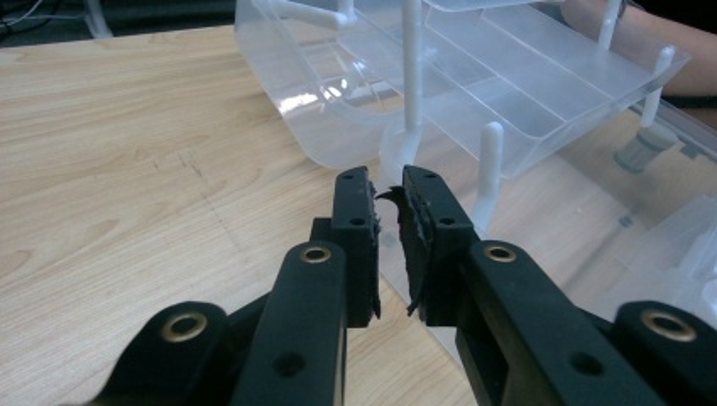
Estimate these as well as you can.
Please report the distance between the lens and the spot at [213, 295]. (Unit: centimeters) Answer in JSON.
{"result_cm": 24.2}
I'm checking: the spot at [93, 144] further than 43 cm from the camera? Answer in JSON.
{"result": false}
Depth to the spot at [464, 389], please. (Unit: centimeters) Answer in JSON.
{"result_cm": 23.8}
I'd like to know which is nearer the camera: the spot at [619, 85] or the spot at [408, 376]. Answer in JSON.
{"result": "spot at [408, 376]"}
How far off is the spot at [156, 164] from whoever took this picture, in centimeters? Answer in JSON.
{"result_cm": 30.0}
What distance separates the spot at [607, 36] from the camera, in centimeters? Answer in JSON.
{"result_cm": 34.6}
